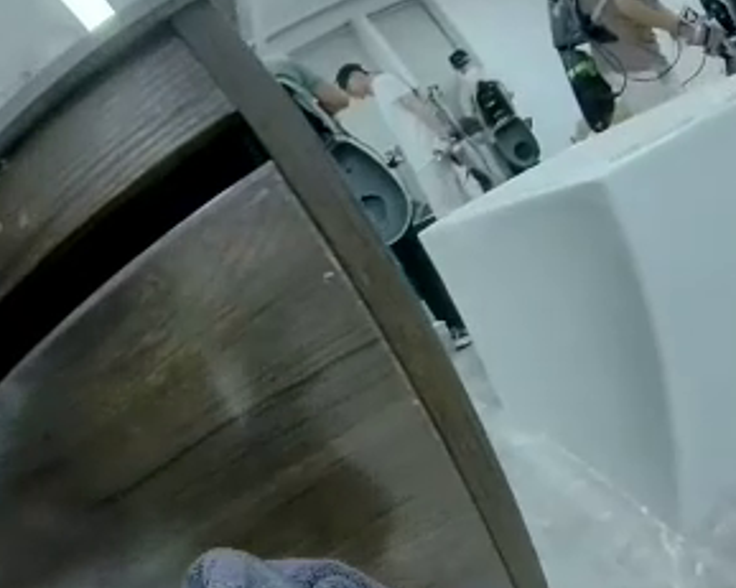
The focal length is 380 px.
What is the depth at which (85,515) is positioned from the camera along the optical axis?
0.404 feet

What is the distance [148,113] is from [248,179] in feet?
0.157

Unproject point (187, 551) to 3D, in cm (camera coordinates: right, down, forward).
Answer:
(-8.0, 11.4, 13.4)

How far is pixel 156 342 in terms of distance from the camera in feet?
0.445

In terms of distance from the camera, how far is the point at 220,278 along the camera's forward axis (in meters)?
0.142

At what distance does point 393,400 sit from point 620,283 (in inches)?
17.46

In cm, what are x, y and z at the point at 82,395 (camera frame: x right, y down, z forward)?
(-11.6, 3.6, 12.7)

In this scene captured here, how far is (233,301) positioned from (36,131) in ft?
0.364

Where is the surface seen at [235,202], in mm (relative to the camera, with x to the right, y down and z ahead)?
(-48, -36, 145)

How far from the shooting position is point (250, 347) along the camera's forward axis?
0.144 m

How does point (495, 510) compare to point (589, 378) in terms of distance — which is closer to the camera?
point (495, 510)

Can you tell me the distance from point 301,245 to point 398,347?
0.055 meters

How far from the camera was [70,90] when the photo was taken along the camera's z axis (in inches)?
5.08

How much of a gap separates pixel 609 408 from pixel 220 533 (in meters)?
0.662

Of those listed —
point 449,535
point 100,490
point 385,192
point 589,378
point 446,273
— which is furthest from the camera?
point 385,192

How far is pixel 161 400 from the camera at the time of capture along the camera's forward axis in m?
0.135

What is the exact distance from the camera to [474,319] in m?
1.022

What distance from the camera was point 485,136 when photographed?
146.31 inches

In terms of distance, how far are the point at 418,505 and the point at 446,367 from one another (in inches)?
2.54

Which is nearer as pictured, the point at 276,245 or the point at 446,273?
the point at 276,245

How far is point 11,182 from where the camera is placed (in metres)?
0.121

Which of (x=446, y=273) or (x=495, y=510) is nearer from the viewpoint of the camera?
(x=495, y=510)

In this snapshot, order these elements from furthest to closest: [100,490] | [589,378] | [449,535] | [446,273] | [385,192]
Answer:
[385,192] → [446,273] → [589,378] → [449,535] → [100,490]
